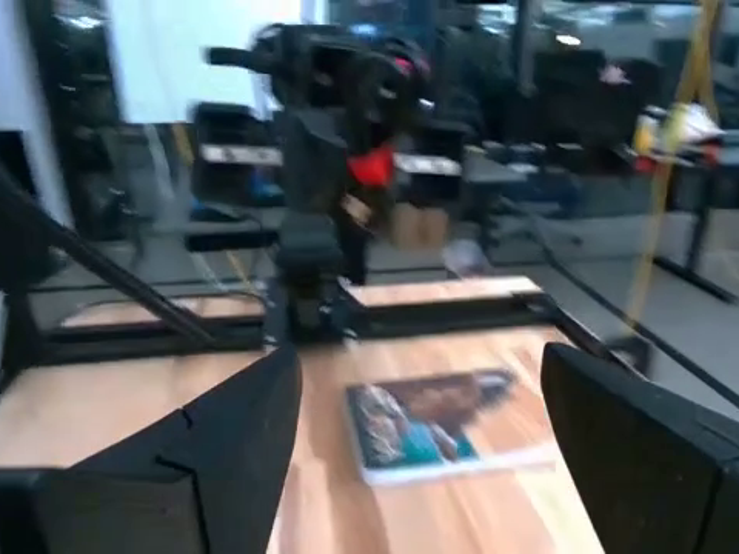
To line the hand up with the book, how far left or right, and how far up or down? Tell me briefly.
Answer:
It needs 0.060 m right and 0.274 m down.
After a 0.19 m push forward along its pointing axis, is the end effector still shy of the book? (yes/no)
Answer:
Yes.
